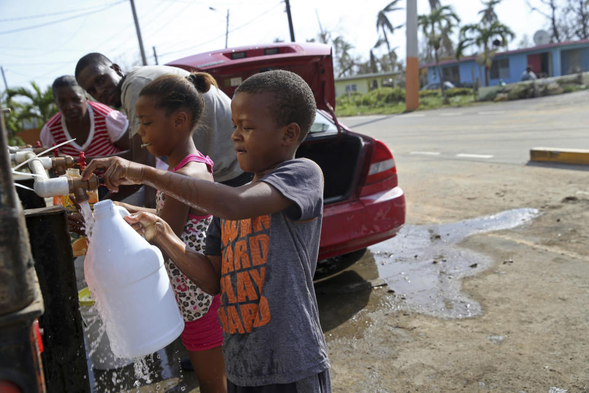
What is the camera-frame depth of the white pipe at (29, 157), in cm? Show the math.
Opposite edges: (12, 161), (49, 157)
Real span across the line of sight ≈ 14.0 cm
Apparent span = √((49 - 12)² + (161 - 157)²) = 37 px
Focal length ≈ 500 px
Depth = focal length · real span / apparent span = 500 · 14.0 / 37 = 189.2 cm
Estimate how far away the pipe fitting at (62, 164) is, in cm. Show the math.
Opposite edges: (52, 163), (74, 163)
Real span across the line of sight ≈ 7.9 cm
Apparent span = 74 - 52 = 22 px
Depth = focal length · real span / apparent span = 500 · 7.9 / 22 = 179.5 cm
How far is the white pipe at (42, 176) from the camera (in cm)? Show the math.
Opposite edges: (47, 157), (47, 197)
Real span across the line of sight ≈ 11.2 cm
Apparent span = 197 - 157 = 40 px
Depth = focal length · real span / apparent span = 500 · 11.2 / 40 = 140.0 cm
